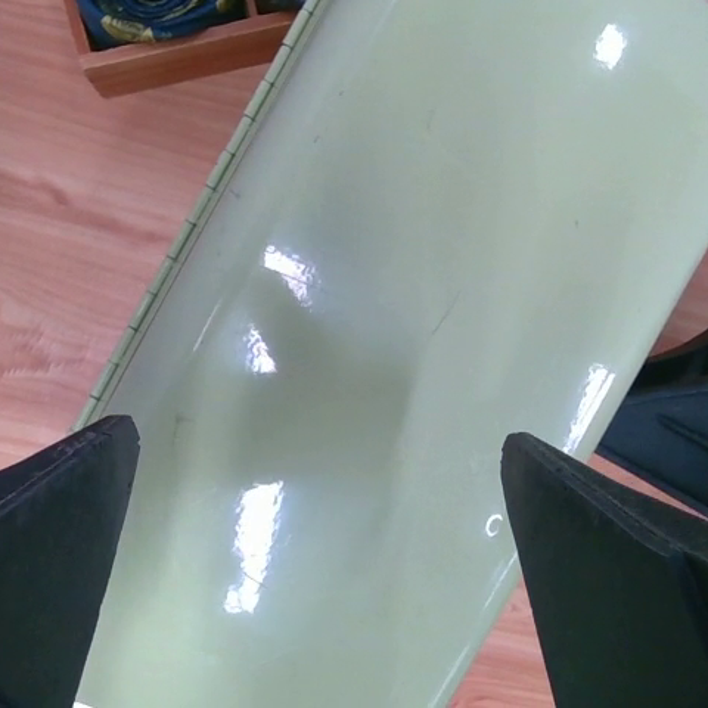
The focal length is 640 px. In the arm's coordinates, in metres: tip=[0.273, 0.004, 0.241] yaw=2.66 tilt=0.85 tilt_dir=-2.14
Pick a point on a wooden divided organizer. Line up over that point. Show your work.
Wooden divided organizer: at (124, 70)
Where the gripper would land: (306, 420)
Gap right in the image ≈ -0.085 m
Gap up in the image ≈ 0.161 m
Image right, in the arm's axes = (cos(yaw), sin(yaw)) = (cos(2.66), sin(2.66)) = (-0.886, 0.463)
Image up, in the arm's axes = (-sin(yaw), cos(yaw)) = (-0.463, -0.886)
Move = gap right × image right + gap up × image up = -0.085 × (-0.886, 0.463) + 0.161 × (-0.463, -0.886) = (0.001, -0.182) m
Target = tip + move = (0.273, 0.004) + (0.001, -0.182) = (0.274, -0.178) m
Distance to move = √(0.001² + (-0.182)²) = 0.182 m
Already lined up (within 0.02 m)? 0.182 ≥ 0.02, so no
